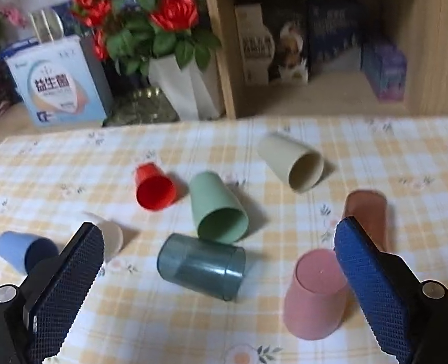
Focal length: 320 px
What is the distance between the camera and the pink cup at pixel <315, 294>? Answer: approx. 26.8 cm
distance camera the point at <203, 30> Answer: approx. 52.4 cm
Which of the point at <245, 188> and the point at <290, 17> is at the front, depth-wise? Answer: the point at <245, 188>
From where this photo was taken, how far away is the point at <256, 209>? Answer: approx. 48.3 cm
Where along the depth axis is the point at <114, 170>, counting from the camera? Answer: approx. 59.9 cm
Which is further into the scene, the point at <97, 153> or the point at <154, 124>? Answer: the point at <154, 124>
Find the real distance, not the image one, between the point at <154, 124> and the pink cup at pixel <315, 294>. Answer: approx. 59.3 cm
